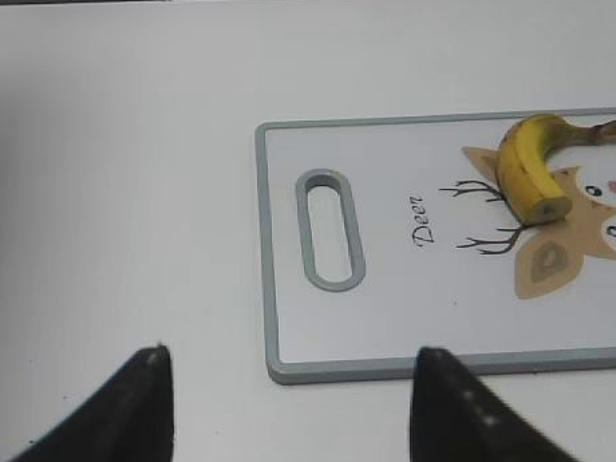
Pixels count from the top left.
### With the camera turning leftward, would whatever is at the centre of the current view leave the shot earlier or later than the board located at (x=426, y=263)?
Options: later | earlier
later

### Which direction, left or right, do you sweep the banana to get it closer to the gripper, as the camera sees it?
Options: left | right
left

